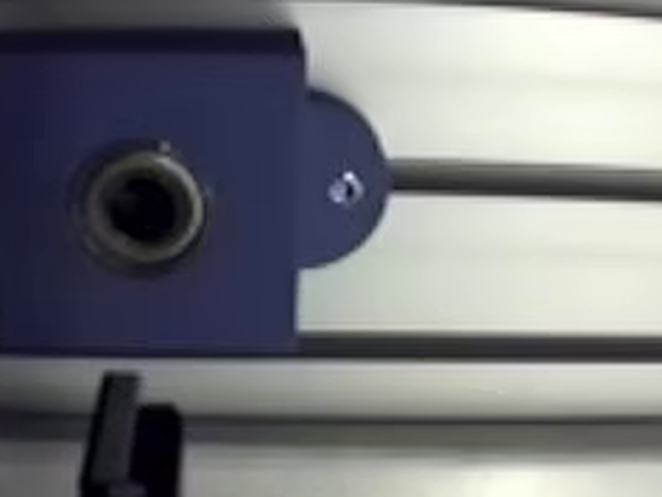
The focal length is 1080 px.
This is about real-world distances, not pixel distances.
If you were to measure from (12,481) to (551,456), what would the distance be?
15.6 cm

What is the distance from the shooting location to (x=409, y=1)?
10.06 inches

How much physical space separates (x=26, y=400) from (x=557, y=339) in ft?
0.500

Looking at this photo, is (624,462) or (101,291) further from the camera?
(624,462)

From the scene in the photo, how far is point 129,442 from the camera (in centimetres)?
14.8

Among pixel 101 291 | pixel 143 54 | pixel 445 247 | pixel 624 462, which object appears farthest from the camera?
pixel 624 462

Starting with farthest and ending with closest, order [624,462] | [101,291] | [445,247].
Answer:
[624,462] > [445,247] > [101,291]

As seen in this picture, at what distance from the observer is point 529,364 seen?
301 millimetres

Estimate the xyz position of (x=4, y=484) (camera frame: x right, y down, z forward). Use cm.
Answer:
(-9.3, 6.8, 29.2)

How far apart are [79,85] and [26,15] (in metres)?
0.031

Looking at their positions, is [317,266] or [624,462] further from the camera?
[624,462]

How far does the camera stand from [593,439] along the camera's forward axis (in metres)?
0.307

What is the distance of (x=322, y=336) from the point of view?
0.983 ft

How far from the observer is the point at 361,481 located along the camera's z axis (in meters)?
0.300

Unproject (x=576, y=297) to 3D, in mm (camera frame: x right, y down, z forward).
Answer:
(68, 13, 292)

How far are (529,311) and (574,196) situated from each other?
35 millimetres

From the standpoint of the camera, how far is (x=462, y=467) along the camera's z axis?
30.1 centimetres

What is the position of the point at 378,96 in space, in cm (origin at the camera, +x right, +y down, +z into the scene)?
(1.2, -3.8, 26.4)

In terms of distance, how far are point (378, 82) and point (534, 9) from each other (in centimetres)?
4.3

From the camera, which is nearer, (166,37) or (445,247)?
(166,37)

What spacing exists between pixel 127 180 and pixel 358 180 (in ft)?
0.188

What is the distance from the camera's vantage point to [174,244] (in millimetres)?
248

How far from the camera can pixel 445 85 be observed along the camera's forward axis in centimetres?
26.4
